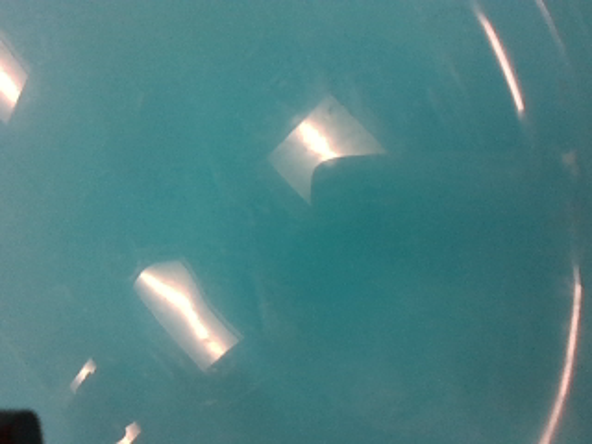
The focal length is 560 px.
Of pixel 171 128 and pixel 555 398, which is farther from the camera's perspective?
pixel 171 128

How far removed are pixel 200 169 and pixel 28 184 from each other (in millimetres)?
43

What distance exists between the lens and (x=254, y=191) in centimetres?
8.9

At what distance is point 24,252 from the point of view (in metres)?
0.12

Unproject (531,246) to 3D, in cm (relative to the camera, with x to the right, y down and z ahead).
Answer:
(2.8, 0.3, 7.0)

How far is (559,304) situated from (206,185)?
0.181 feet

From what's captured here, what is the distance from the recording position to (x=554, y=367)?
7.1 cm

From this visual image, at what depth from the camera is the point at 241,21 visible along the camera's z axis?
0.09 metres

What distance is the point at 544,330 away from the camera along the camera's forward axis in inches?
2.81

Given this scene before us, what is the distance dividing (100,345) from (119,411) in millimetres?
14

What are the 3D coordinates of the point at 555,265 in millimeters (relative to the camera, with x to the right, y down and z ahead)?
(31, 5, 70)

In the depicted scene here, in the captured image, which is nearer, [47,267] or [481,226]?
[481,226]

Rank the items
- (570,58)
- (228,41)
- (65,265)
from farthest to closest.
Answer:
(65,265), (228,41), (570,58)

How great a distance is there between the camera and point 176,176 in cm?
9.6

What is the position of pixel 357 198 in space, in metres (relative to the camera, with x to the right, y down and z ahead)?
(0.007, -0.003, 0.081)

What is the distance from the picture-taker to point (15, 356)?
0.407ft

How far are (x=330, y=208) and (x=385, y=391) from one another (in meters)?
0.03

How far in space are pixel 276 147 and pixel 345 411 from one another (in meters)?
0.04

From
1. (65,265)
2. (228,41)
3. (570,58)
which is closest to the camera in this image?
(570,58)

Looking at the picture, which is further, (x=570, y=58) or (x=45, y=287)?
(x=45, y=287)

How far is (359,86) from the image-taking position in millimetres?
78

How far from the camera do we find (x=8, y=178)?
0.379 feet

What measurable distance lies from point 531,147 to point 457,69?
13 mm
